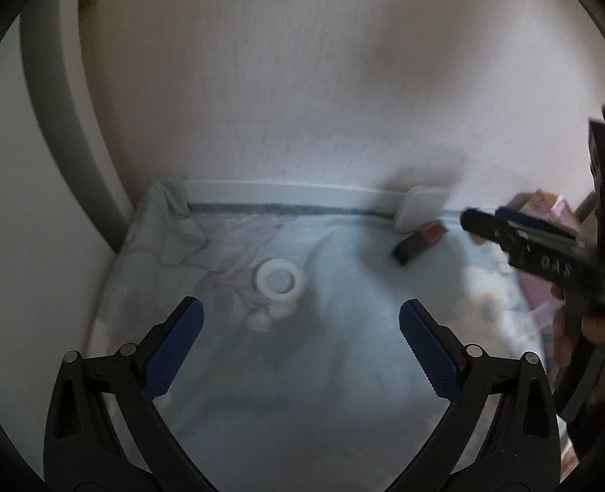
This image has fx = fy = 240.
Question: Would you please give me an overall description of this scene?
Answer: A dark gripper with two blue-padded jaws reaches over a surface covered in pale floral cloth, with a plain light wall behind it. A white ring-shaped object lies on the cloth, and a small dark and reddish item sits near a white object by the wall. On the right, part of a hand can be seen next to another dark device.

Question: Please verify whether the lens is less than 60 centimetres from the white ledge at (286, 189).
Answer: yes

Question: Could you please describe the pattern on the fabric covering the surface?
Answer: The fabric has a soft, pale floral pattern.

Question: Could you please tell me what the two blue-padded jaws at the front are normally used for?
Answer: Gripping and picking up objects.

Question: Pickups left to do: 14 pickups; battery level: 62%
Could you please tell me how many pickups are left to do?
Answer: 14 pickups

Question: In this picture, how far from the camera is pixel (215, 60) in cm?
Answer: 12.6 centimetres

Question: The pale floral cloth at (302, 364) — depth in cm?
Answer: 20.8 centimetres

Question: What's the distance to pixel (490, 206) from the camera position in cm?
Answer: 30.2 centimetres

